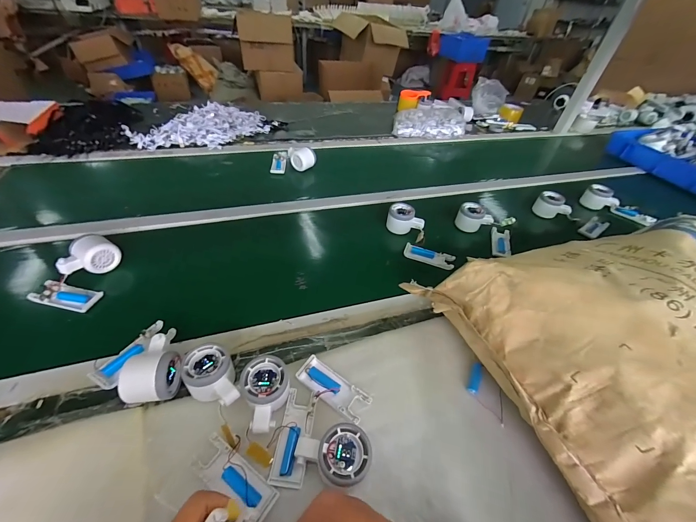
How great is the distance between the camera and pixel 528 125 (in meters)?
1.24

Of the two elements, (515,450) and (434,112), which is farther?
(434,112)

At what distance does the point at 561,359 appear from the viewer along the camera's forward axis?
0.986 feet

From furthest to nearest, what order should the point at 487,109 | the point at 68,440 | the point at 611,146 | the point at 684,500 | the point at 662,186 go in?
the point at 487,109, the point at 611,146, the point at 662,186, the point at 68,440, the point at 684,500

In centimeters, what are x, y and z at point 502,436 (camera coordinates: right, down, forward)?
(20.6, 23.5, 39.1)

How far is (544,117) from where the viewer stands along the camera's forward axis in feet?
5.20

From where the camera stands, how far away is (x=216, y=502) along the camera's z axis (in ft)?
0.84

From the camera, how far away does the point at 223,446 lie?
1.123ft

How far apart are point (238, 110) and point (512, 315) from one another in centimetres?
110.2

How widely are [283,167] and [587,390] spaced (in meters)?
0.82

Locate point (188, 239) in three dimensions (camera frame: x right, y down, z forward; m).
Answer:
(-0.377, -0.050, 0.691)

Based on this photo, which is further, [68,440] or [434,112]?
[434,112]

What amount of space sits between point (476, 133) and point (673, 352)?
3.764 feet

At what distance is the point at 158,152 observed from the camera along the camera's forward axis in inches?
33.52

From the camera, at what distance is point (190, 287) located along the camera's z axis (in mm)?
722

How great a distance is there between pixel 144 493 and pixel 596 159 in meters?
1.69

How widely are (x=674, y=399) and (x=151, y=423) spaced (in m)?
0.53

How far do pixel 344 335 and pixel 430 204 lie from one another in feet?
1.30

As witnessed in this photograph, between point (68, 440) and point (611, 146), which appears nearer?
point (68, 440)

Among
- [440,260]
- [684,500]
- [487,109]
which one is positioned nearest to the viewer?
[684,500]

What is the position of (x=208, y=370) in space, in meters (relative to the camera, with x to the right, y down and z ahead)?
(-0.176, 0.138, 0.368)

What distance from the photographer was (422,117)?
3.609ft

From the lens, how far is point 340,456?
317 mm
